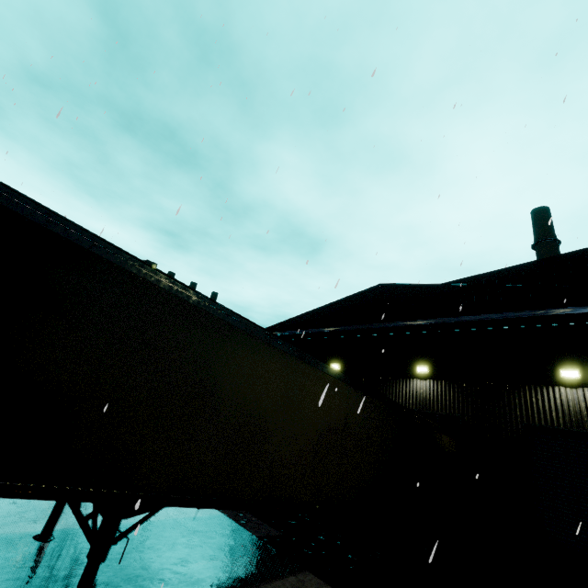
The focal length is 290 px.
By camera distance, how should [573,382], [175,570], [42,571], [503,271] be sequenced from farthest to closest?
[503,271], [573,382], [175,570], [42,571]

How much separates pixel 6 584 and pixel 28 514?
233 centimetres

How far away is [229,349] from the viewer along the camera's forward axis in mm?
4934

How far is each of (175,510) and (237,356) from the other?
4.83 meters

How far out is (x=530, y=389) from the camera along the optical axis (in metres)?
10.8

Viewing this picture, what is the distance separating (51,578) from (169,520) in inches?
107

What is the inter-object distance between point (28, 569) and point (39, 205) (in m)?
4.85

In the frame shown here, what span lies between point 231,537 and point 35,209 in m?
6.79

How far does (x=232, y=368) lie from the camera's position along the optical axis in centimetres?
493

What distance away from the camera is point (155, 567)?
4582 millimetres

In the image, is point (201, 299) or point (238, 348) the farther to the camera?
point (238, 348)

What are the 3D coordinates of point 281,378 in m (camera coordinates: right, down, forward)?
(-0.24, 1.64, 5.66)

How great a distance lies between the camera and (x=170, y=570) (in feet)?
15.0

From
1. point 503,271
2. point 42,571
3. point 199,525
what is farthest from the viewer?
point 503,271

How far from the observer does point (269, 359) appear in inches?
217

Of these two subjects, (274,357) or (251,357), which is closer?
(251,357)

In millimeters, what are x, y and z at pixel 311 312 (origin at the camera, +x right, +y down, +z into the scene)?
(1237, 1300, 20297)

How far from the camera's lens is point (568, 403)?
997cm

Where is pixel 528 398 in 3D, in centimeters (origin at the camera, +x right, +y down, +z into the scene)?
(856, 380, 1073)

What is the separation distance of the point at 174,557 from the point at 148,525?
52.0 inches

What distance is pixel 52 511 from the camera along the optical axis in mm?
4871

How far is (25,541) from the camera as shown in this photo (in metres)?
4.60

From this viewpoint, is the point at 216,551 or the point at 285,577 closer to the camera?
the point at 285,577
